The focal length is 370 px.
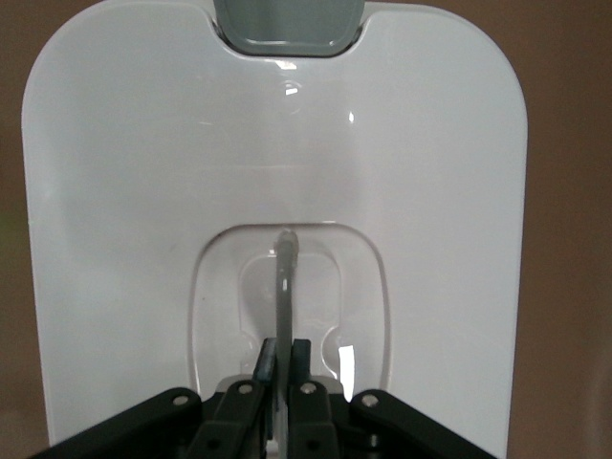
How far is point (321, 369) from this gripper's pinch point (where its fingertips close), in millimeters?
20

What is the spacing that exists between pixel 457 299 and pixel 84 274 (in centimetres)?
16.9

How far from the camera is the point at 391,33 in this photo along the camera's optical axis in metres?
0.159

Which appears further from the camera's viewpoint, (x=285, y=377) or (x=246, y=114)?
(x=246, y=114)

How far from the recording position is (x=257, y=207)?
0.534 ft

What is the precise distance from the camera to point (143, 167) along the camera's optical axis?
156 millimetres

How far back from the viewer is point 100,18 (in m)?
0.147

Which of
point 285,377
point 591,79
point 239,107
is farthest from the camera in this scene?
point 591,79

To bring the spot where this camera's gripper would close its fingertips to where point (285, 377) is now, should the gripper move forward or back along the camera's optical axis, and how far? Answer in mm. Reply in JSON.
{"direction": "back", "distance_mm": 32}

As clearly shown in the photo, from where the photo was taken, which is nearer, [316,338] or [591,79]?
[316,338]

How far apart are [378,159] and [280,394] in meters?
0.105

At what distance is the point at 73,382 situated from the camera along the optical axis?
0.528ft

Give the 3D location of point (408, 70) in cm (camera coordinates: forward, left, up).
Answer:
(16.3, -4.4, 7.2)

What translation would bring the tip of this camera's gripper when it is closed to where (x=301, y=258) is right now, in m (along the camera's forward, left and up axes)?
(0.007, -0.007, 0.051)

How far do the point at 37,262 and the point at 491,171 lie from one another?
0.205m

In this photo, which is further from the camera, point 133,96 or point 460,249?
point 460,249

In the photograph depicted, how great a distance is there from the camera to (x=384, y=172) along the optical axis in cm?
16.7

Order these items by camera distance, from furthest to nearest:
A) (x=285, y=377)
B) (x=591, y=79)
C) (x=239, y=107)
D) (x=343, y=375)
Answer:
1. (x=591, y=79)
2. (x=343, y=375)
3. (x=239, y=107)
4. (x=285, y=377)

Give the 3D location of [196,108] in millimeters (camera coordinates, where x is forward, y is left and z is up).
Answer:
(154, 47, 52)

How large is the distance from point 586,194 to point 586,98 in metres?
0.125

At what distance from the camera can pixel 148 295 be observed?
16.3 centimetres

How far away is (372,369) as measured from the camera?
177 millimetres

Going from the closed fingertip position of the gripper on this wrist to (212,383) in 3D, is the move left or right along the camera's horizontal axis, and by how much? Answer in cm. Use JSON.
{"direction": "left", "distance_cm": 3.5}

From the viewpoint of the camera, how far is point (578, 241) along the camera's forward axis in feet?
1.637

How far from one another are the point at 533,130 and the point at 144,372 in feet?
1.712

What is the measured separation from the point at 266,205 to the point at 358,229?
0.043 m

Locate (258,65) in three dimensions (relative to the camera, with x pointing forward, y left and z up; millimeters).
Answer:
(153, 21, 70)
